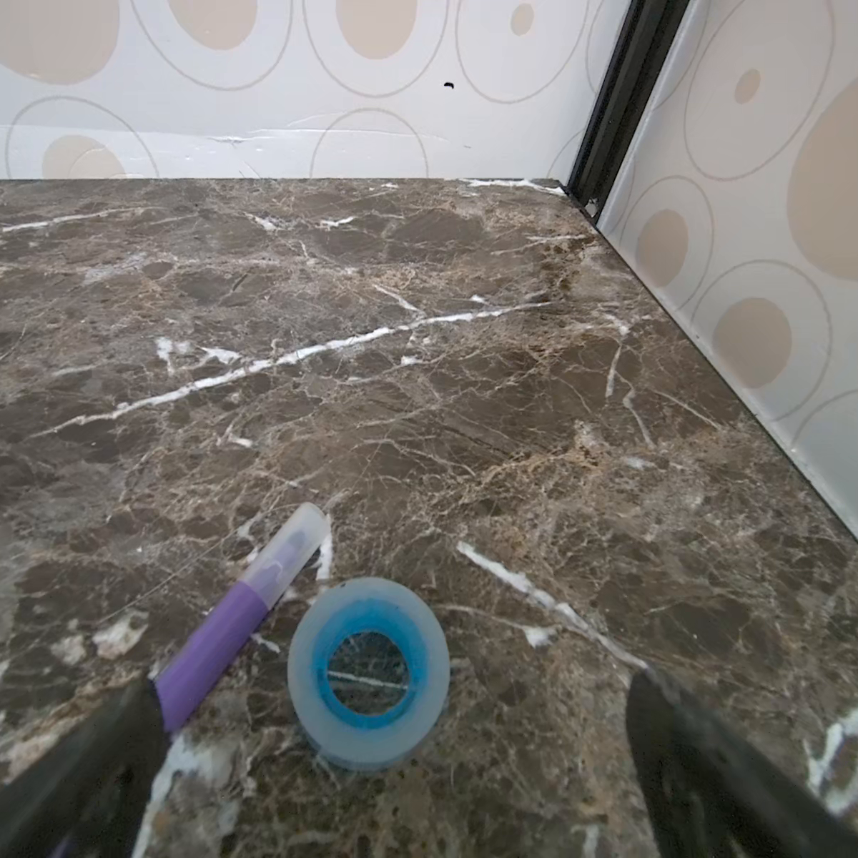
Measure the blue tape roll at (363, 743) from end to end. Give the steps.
Actual size ~ 4.8 cm
Opposite edges: (295, 709), (443, 635)
Apparent size = sqrt((443 - 295)**2 + (709 - 635)**2) = 165 px
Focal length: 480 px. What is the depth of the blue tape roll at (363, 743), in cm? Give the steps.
Distance = focal length * actual size / apparent size = 480 * 4.8 / 165 = 14.0 cm
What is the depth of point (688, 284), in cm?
37.8
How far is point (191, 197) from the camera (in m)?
0.338
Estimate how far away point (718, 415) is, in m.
0.254
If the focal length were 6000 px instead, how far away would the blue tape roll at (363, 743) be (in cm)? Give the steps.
Distance = focal length * actual size / apparent size = 6000 * 4.8 / 165 = 174.5 cm
